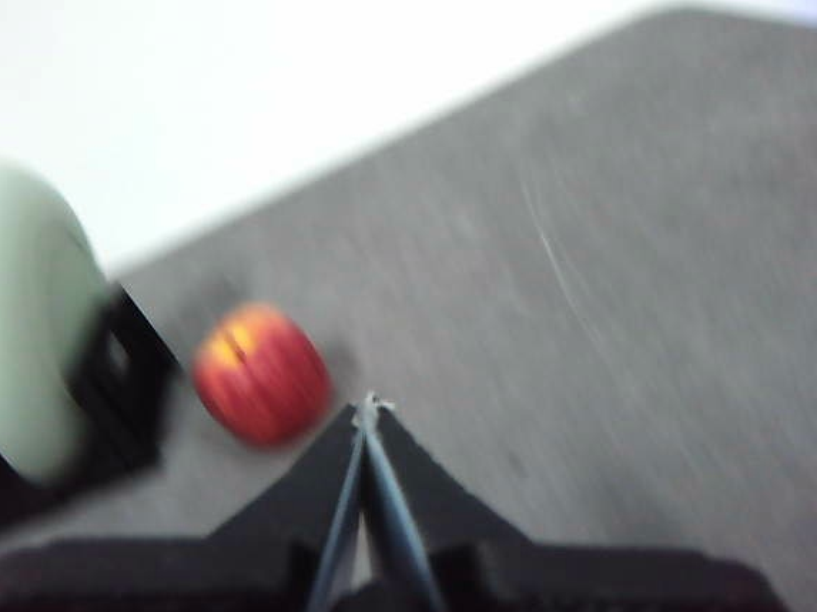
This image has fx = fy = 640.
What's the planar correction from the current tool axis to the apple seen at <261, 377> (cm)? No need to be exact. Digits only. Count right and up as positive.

(-6, -10)

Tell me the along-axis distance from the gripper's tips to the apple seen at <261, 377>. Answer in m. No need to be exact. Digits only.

0.20

